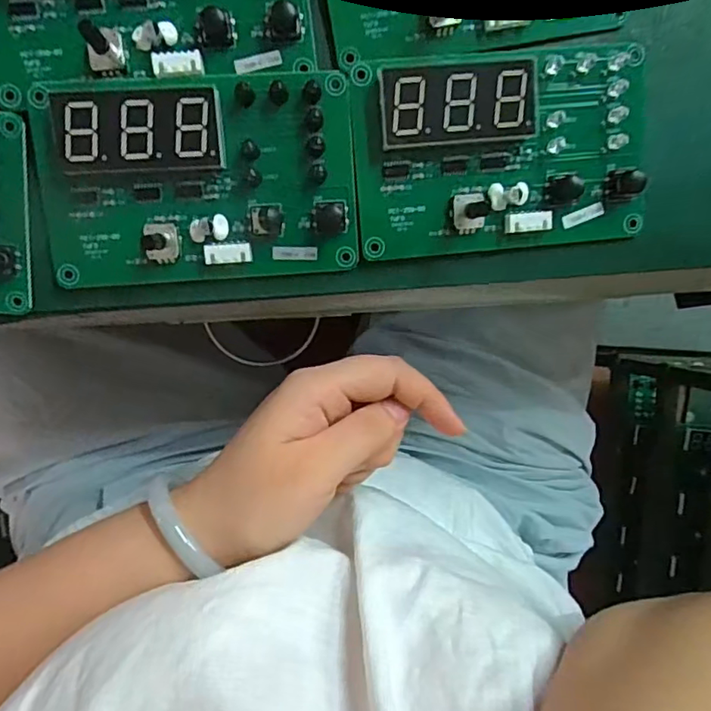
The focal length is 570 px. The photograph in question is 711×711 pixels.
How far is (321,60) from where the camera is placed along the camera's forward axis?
0.224m

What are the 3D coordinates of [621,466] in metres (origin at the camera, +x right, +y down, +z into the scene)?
(0.407, 0.170, 0.869)

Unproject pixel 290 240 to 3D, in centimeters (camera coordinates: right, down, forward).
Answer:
(-2.7, -4.7, 23.2)

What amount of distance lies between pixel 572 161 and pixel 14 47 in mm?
222

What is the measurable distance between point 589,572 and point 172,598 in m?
0.875

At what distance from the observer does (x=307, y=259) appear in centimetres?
23.5

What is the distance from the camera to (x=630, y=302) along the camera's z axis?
3.419 feet

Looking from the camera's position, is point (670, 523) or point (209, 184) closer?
point (209, 184)

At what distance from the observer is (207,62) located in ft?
0.716

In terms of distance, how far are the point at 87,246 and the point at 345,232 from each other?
0.103 meters

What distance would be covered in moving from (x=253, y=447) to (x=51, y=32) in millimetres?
177

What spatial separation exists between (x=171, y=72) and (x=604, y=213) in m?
0.183

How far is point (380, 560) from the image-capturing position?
9.22 inches

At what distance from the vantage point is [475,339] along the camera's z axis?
1.390 ft

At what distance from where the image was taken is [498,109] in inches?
8.68

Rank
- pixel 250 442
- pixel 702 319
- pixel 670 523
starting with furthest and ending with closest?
1. pixel 702 319
2. pixel 670 523
3. pixel 250 442

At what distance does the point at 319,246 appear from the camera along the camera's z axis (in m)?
0.234

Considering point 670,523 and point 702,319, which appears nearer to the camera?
point 670,523

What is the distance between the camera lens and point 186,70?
21.4 centimetres

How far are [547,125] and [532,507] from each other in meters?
0.280

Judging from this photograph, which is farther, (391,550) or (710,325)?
(710,325)

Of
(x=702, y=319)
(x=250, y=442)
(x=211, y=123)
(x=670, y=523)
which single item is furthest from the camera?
(x=702, y=319)

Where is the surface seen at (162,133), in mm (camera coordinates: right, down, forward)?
(-72, -83, 212)
